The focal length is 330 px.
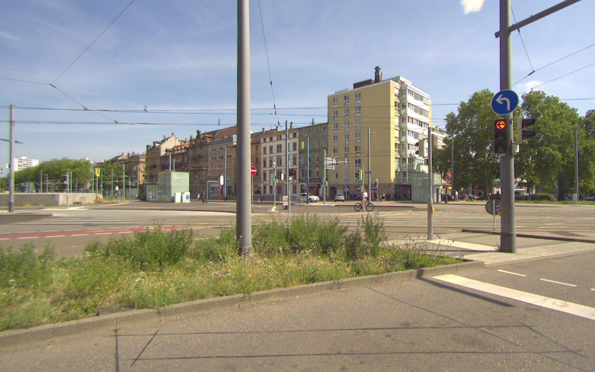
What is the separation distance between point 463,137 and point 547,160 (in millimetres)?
15494

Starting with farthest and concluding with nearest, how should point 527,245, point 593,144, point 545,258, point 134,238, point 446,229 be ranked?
point 593,144, point 446,229, point 527,245, point 545,258, point 134,238

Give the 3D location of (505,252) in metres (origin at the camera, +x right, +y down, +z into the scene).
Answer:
(4.78, 1.48, 7.60)

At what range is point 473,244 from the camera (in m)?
9.02

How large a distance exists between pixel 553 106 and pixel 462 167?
754 inches

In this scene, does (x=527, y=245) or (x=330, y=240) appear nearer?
(x=330, y=240)

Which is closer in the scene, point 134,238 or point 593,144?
point 134,238

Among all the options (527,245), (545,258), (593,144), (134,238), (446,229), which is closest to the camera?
(134,238)

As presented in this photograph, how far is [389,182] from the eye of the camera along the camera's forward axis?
65581 mm

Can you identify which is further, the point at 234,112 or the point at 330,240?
the point at 330,240

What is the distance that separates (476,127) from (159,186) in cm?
5507

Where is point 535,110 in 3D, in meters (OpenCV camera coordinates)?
(42.82, -13.09, 59.31)

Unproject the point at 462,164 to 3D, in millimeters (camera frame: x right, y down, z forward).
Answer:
(31897, -4045, 63964)

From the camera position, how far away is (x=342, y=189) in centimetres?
7265

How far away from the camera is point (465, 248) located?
816cm

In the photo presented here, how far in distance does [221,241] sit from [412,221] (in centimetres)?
1054

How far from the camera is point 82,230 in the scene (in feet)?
39.8

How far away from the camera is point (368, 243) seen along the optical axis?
7.63m

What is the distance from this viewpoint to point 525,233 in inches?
436

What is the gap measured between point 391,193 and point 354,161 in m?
10.7

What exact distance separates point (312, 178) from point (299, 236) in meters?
71.5

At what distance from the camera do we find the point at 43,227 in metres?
12.9

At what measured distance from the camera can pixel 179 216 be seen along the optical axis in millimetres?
19135
